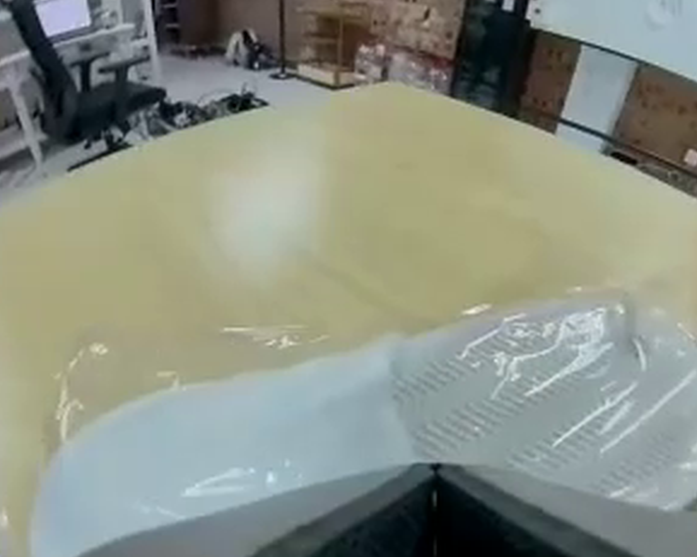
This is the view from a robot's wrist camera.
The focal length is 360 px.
distance from camera to the spot at pixel (153, 268): 8.9 inches
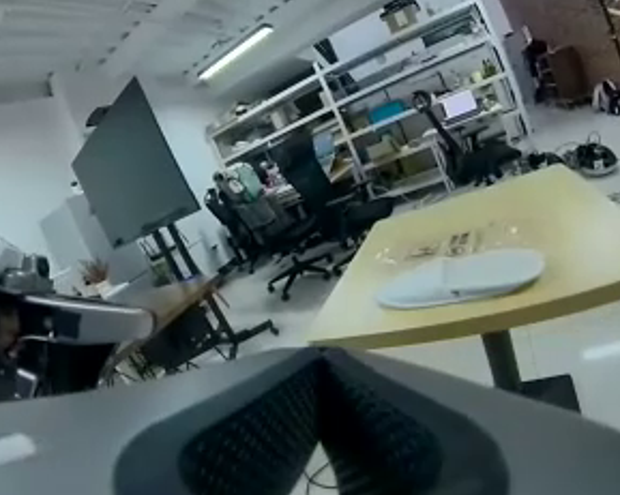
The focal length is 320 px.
distance from camera to the spot at pixel (608, 99): 115.4 inches
